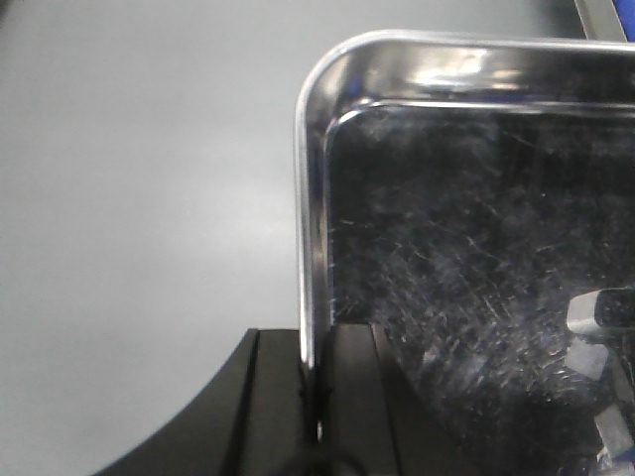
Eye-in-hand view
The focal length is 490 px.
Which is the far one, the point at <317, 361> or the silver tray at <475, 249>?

the silver tray at <475, 249>

